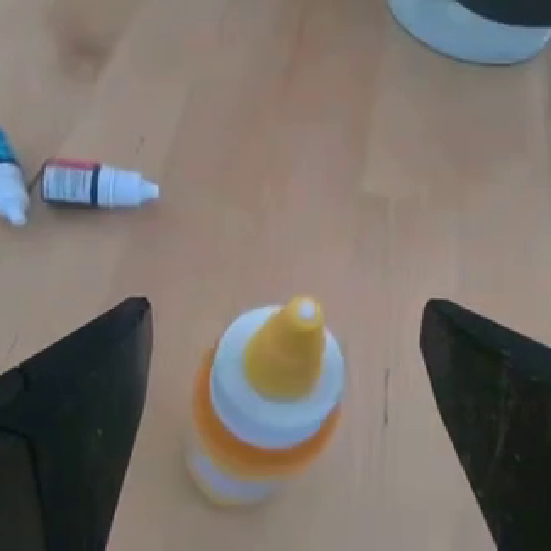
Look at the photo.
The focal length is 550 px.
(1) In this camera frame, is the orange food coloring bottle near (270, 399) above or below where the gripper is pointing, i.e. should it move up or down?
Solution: down
